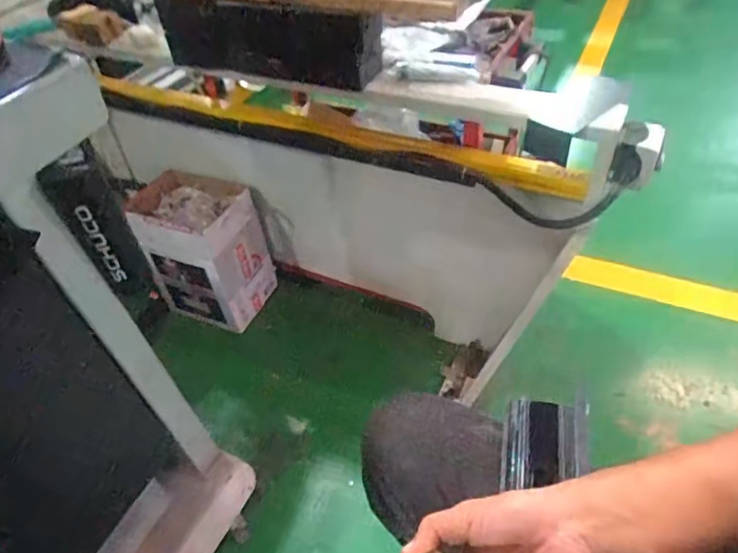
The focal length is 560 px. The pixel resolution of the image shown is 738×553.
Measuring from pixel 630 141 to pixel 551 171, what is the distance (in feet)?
0.540

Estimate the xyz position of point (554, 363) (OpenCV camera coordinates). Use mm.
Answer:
(481, 225, 1441)

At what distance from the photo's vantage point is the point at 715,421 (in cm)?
132.3

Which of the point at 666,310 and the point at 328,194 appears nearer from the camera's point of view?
the point at 328,194

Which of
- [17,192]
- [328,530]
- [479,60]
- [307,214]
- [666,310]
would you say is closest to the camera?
[17,192]

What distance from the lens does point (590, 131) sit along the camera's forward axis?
846 millimetres

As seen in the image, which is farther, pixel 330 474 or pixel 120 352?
pixel 330 474

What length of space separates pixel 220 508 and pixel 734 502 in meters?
1.030

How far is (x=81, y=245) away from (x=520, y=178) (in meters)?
0.742

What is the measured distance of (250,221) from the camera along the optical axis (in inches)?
60.64

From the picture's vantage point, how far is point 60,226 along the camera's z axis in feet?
2.496

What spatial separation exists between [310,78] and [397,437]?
763 millimetres

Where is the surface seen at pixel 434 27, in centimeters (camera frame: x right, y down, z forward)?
(13.9, -52.8, 118.3)

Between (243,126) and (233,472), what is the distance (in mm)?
772

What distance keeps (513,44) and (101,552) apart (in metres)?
1.326

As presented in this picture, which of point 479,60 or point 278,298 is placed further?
point 278,298

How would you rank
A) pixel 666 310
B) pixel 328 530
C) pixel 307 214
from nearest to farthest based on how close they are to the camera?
1. pixel 328 530
2. pixel 307 214
3. pixel 666 310

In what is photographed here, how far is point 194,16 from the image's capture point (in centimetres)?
107.2

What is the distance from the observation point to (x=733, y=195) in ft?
6.890

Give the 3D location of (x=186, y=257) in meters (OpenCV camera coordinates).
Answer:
(-0.484, -0.051, 1.477)

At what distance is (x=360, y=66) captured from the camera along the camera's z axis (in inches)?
40.19

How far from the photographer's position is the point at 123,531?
3.605 feet

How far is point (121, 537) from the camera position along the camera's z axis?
1095 mm
